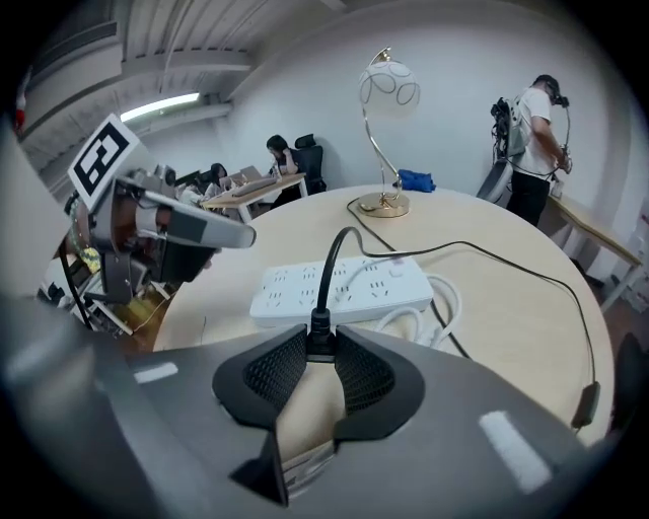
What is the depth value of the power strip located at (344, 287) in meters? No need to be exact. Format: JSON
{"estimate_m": 0.18}
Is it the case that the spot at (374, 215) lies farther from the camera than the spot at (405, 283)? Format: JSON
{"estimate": true}
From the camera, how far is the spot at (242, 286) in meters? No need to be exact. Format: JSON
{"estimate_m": 0.25}
